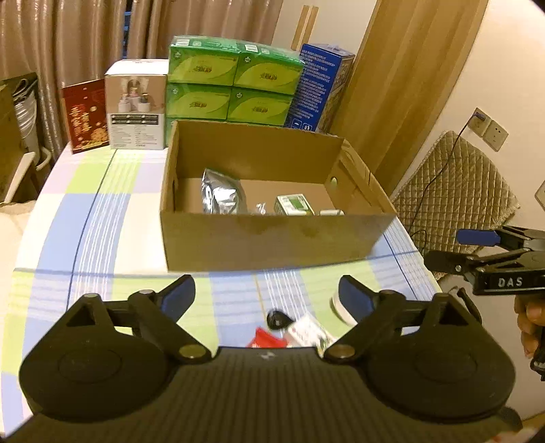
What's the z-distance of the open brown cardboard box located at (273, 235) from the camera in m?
It's roughly 0.335 m from the lens.
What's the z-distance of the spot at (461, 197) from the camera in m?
It's roughly 0.748 m from the lens.
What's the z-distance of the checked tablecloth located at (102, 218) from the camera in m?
It's roughly 0.391 m from the lens.
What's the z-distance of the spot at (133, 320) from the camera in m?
It's roughly 0.079 m from the lens.
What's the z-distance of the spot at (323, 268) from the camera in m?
It's roughly 0.439 m from the lens.
